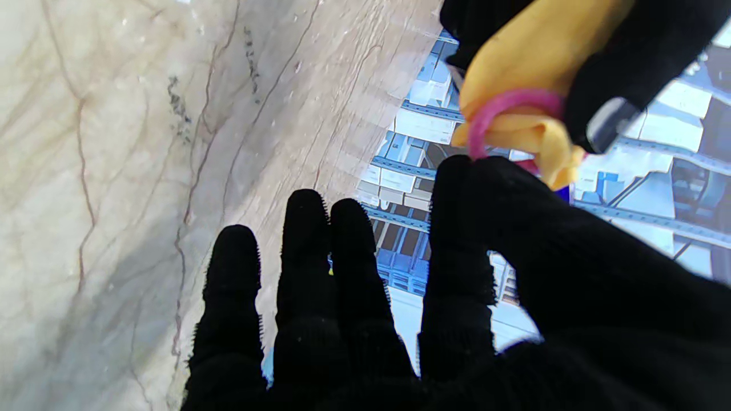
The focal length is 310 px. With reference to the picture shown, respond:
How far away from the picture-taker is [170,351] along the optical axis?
209mm

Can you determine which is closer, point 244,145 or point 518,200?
point 518,200

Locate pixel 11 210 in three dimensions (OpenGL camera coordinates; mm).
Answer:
(-115, -2, -99)

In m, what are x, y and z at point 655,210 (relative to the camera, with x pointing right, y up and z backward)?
(0.431, -0.008, -0.457)

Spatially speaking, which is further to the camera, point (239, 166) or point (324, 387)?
point (239, 166)

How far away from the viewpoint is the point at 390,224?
1.623ft

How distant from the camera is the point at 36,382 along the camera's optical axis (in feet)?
0.419

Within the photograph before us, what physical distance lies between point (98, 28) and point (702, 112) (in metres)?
0.844

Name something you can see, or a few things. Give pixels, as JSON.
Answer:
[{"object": "pink band", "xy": [501, 107]}]

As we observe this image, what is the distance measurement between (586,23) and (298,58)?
174 mm

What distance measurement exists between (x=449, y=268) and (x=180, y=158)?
138 millimetres

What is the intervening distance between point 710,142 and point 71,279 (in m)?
0.816

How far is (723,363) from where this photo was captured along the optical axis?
0.042 metres

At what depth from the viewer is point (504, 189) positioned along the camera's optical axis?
0.076 metres

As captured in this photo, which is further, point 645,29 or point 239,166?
point 239,166

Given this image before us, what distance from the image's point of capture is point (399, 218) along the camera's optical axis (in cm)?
49.8

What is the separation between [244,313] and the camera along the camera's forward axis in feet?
0.350

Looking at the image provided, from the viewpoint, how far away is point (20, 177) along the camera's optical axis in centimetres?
9.8
